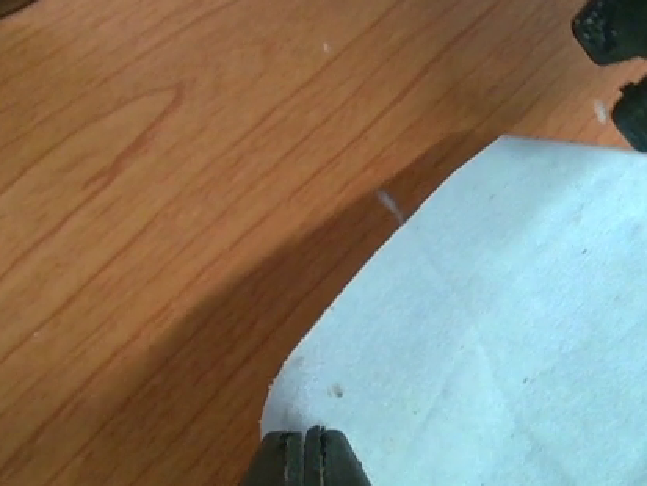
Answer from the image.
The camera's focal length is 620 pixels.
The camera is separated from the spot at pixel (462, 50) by 15.9 centimetres.
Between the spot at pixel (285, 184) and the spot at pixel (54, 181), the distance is 4.9 centimetres.
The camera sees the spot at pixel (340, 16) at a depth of 15.3 centimetres.
